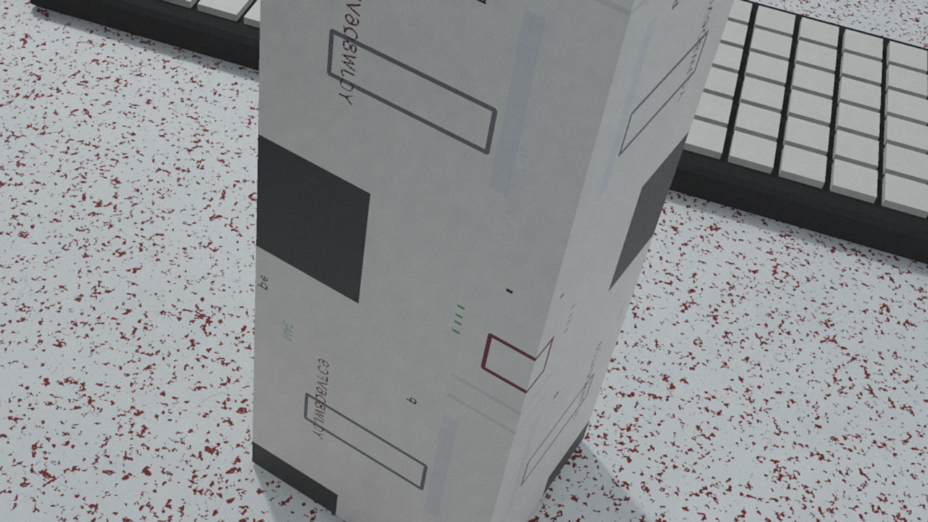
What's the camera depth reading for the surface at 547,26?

18.9 centimeters

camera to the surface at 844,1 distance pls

55.3 centimeters

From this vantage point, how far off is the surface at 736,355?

38.0 centimeters

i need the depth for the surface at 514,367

24.2 centimeters

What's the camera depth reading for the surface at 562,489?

33.3 centimeters

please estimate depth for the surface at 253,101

43.9 centimeters

